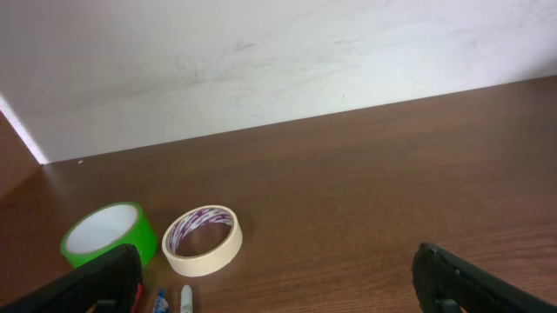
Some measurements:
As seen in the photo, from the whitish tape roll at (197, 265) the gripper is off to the right.
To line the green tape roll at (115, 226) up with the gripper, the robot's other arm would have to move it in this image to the right.
